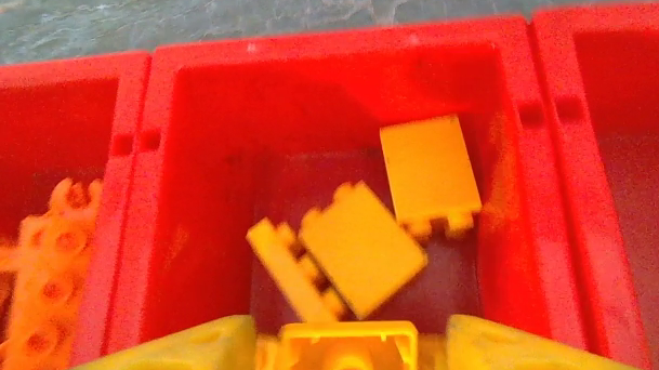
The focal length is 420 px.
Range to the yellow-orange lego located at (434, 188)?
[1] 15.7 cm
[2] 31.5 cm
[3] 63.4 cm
[1]

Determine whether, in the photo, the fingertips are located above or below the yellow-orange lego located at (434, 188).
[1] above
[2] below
[2]

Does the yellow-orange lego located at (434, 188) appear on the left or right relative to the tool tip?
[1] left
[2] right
[2]

